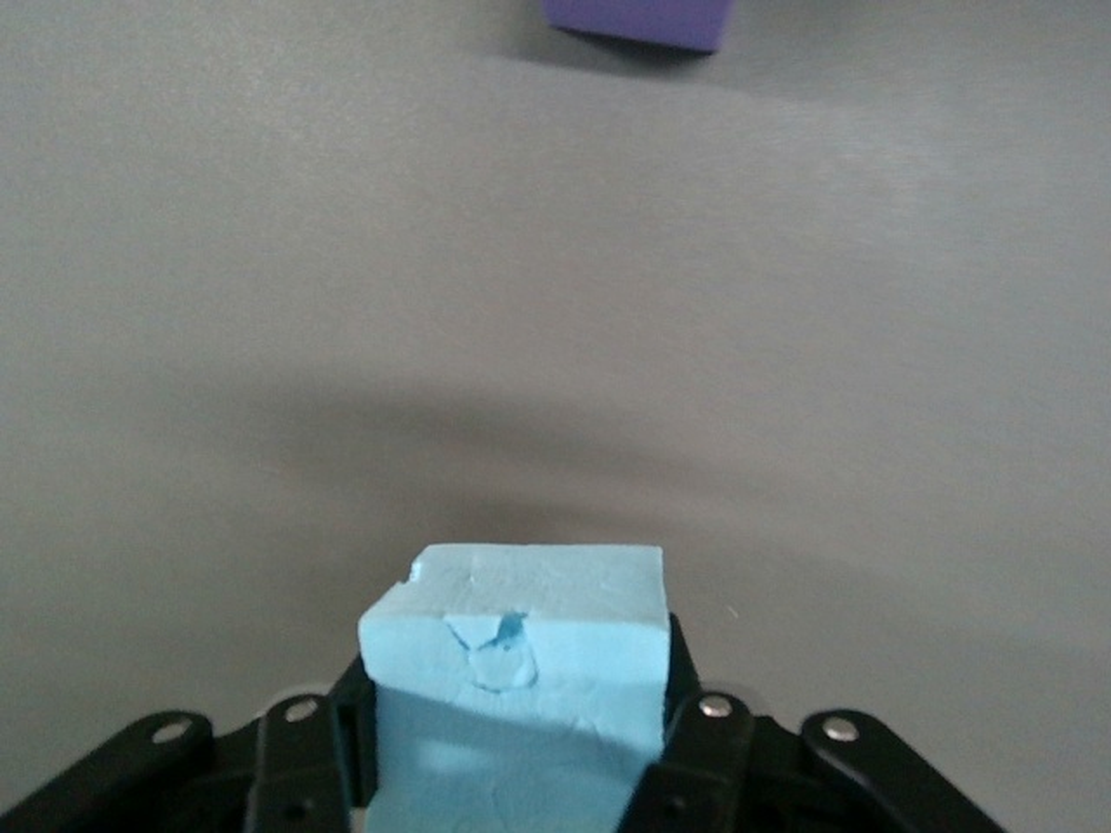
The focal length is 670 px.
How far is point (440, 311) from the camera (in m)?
0.261
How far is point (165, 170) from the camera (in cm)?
26.4
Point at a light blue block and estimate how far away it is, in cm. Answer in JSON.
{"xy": [514, 660], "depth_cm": 12.8}
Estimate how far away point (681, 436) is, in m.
0.259
